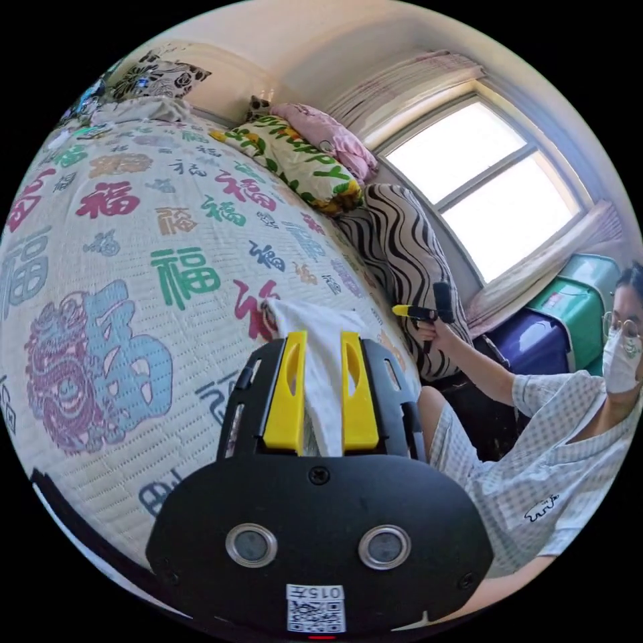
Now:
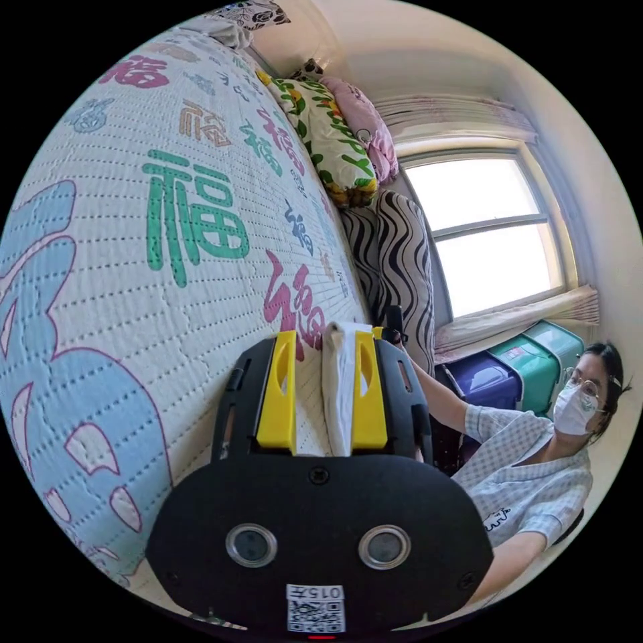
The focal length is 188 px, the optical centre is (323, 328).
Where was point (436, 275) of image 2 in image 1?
[448, 246]
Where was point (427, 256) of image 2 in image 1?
[428, 231]
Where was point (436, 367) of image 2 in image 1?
[475, 339]
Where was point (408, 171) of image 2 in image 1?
[389, 157]
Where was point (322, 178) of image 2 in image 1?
[305, 199]
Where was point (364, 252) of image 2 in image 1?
[368, 249]
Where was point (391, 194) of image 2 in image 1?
[372, 187]
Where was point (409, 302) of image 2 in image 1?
[420, 281]
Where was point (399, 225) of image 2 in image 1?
[388, 212]
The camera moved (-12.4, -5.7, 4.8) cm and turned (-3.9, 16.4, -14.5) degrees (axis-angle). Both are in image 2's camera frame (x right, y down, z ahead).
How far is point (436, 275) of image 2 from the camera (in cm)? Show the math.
In image 1: (448, 246)
Lens distortion: too large to triangulate
Depth by eye ≈ 108.7 cm
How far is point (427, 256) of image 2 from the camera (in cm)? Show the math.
In image 1: (428, 231)
Lens distortion: too large to triangulate
Depth by eye ≈ 78.5 cm
